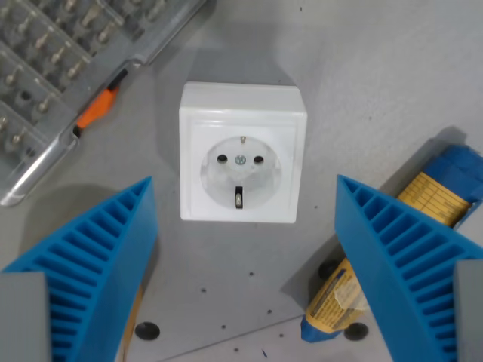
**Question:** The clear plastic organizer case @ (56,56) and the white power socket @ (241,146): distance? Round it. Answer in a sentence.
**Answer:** The actual distance between the clear plastic organizer case @ (56,56) and the white power socket @ (241,146) is close to 10 cm.

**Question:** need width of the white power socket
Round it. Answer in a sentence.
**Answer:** A gripper closing on the white power socket needs an opening of about 6 cm.

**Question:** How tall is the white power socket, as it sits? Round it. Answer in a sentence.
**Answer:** The white power socket rises 5 cm from the tabletop.

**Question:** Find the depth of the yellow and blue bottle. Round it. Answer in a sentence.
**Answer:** Along the camera's viewing axis, the yellow and blue bottle is 26 cm out.

